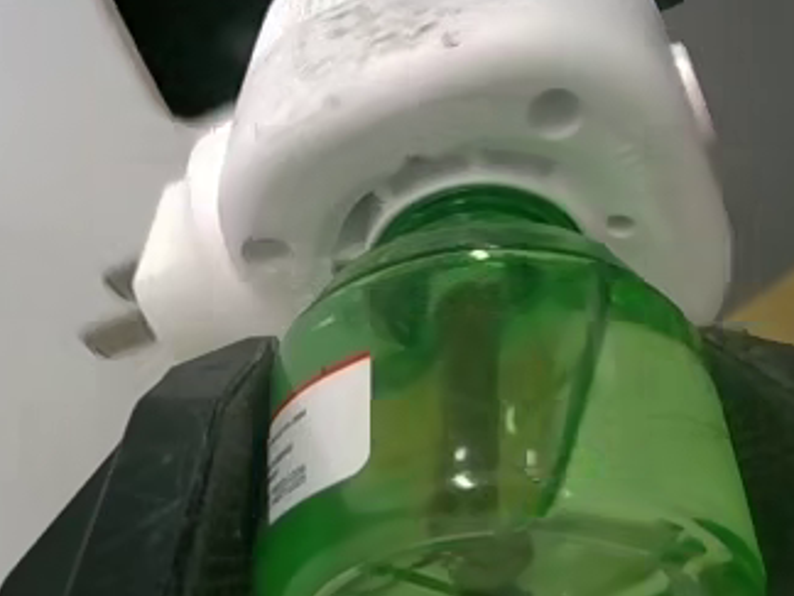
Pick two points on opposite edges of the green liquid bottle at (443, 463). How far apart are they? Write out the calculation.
Actual size: about 3.7 cm
Edges: (268, 463), (736, 463)
Apparent size = 736 - 268 = 468 px
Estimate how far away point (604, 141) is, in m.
0.098
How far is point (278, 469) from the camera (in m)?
0.078
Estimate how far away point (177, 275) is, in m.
0.130
